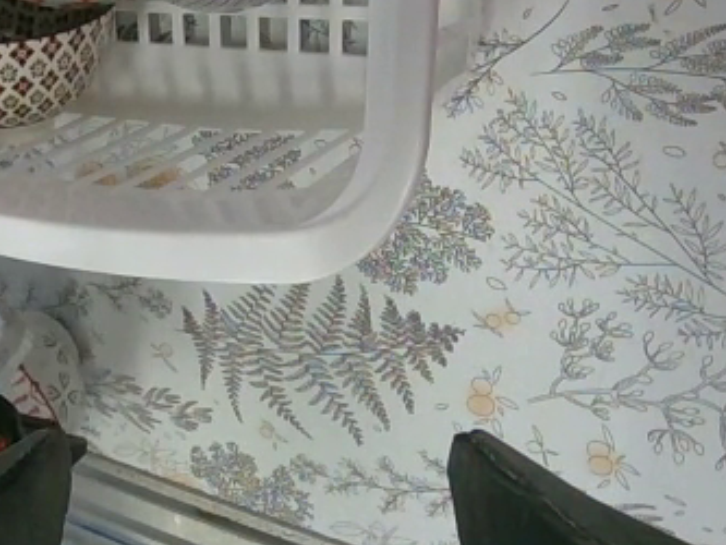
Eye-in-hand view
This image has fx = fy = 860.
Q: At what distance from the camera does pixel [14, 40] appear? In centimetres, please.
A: 33.1 cm
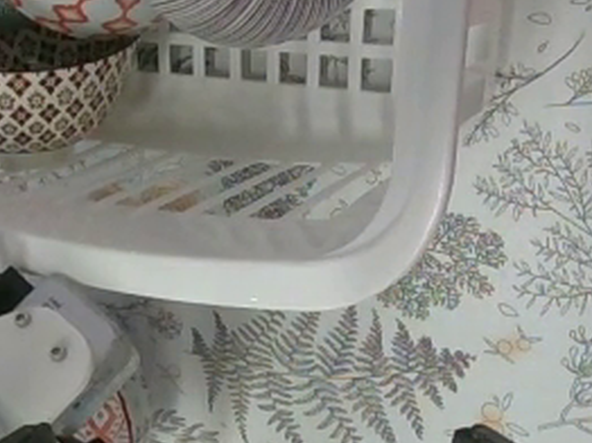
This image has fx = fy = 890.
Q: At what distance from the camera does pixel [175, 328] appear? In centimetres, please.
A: 49.0 cm
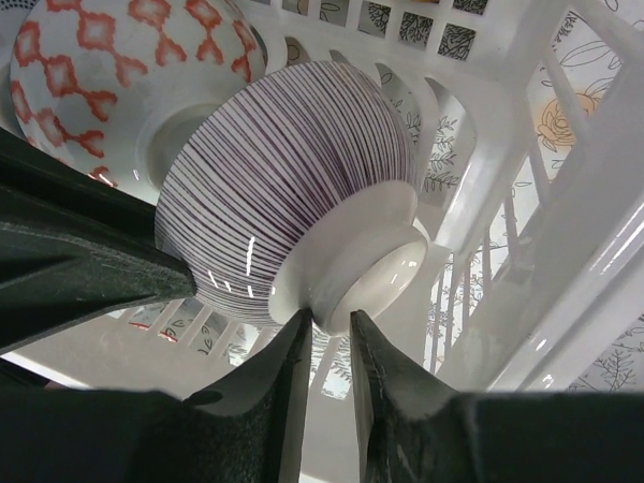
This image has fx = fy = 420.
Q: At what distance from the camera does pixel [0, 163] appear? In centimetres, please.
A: 11.6 cm
